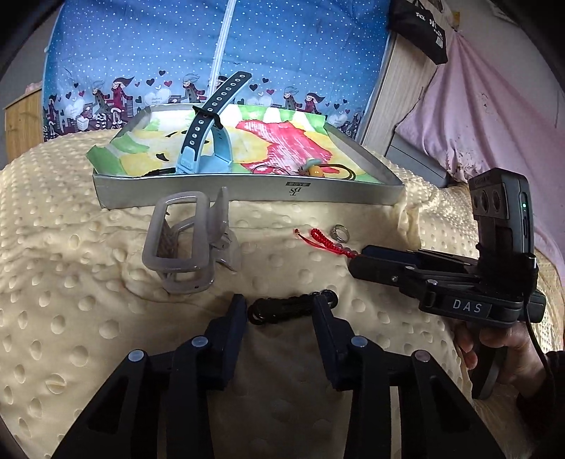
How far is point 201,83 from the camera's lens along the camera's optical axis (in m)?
0.568

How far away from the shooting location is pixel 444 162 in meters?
0.789

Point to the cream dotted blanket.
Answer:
[70,247]

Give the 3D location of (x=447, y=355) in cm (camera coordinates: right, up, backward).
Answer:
(12.9, -8.4, -11.4)

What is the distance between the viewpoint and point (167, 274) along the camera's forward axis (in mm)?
110

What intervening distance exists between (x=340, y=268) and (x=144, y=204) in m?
0.165

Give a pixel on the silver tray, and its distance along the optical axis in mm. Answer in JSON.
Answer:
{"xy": [247, 192], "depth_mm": 182}

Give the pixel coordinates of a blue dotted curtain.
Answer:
(212, 46)

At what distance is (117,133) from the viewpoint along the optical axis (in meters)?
0.179

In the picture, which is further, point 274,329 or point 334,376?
point 274,329

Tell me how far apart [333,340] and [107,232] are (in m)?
0.160

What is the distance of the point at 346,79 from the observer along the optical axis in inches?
27.81

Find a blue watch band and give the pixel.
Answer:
(208, 137)

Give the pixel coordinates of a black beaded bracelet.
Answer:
(291,308)

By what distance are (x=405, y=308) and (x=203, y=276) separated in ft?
0.478

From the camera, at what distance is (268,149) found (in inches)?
11.30

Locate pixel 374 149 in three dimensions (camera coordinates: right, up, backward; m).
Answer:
(0.570, 0.583, -1.124)

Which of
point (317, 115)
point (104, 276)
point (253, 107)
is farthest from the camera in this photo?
point (317, 115)

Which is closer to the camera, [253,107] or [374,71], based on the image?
[253,107]

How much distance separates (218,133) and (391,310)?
196 mm

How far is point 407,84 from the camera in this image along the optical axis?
84.0 centimetres

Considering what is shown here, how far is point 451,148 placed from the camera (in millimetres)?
746
